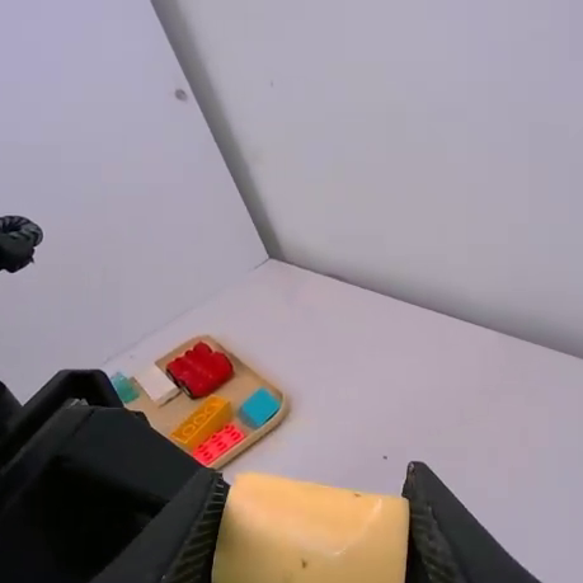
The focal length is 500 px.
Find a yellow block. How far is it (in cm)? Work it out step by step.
Pixel: (300, 545)
Edges: (217, 541), (407, 541)
Apparent size = 407 - 217 = 190 px
Real size ≈ 3.2 cm
Depth = focal length × real size / apparent size = 500 × 3.2 / 190 = 8.4 cm
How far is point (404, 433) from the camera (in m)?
0.432
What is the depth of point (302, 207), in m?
0.735
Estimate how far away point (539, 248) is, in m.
0.439
